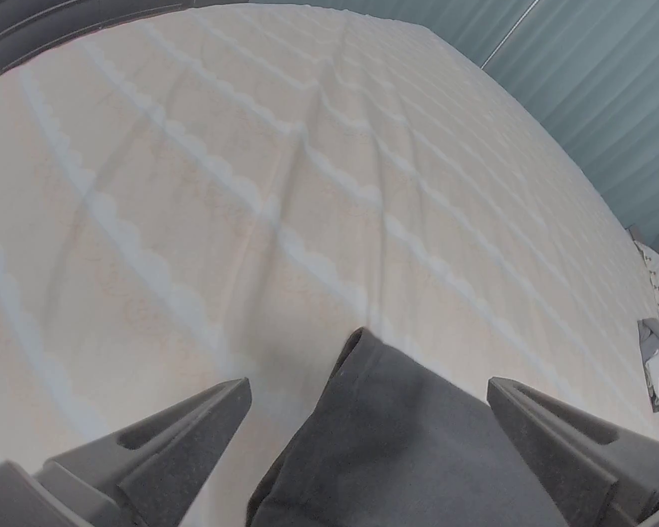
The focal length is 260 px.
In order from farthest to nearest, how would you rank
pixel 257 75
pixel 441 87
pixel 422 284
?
1. pixel 441 87
2. pixel 257 75
3. pixel 422 284

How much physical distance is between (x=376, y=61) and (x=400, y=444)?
508 mm

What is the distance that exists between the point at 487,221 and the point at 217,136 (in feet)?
0.924

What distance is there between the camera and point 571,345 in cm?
22.4

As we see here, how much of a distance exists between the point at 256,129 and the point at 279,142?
0.078 ft

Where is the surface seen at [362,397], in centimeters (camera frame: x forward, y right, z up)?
(13.2, 1.6, -7.3)

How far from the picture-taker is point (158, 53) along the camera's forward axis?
205 mm

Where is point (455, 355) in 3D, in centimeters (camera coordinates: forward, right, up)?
(17.0, 9.0, -6.8)

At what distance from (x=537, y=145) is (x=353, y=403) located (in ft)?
2.708

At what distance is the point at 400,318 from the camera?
6.64 inches

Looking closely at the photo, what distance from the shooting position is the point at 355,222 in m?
0.189

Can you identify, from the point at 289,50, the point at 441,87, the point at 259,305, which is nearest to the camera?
the point at 259,305

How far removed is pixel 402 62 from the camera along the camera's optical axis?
0.418m

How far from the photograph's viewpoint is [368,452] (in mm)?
119

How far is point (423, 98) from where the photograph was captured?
1.168 feet

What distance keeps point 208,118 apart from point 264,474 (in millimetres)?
242

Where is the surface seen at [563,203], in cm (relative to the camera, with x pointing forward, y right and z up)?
(42.2, 50.5, 13.0)

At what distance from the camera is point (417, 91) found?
1.185 ft

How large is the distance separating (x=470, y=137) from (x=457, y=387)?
37.2cm

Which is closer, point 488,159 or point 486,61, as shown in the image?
point 488,159

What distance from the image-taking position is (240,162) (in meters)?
0.179

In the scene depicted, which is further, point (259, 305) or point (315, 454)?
point (259, 305)

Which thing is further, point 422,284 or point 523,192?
point 523,192
